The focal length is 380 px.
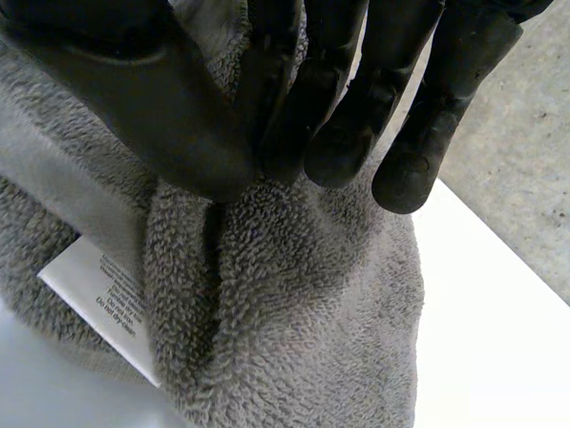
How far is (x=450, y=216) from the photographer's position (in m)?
0.501

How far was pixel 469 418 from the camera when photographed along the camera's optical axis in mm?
317

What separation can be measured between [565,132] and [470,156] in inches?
4.55

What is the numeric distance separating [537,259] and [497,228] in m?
0.064

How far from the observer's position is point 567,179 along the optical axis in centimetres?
49.0

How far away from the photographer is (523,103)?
0.506 metres

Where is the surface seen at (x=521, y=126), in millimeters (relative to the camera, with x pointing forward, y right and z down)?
(511, 324, -119)

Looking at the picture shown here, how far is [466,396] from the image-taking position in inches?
12.88

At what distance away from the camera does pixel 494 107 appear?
0.526 meters

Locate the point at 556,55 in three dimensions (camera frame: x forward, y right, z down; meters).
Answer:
(0.479, 0.347, -0.202)

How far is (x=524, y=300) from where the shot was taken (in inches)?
18.10

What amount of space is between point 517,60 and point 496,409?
435mm

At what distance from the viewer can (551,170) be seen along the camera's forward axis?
49.9 cm

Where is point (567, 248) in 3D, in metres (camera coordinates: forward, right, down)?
(0.501, 0.379, 0.047)

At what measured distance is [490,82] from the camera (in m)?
0.525

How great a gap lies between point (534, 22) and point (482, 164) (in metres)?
0.191
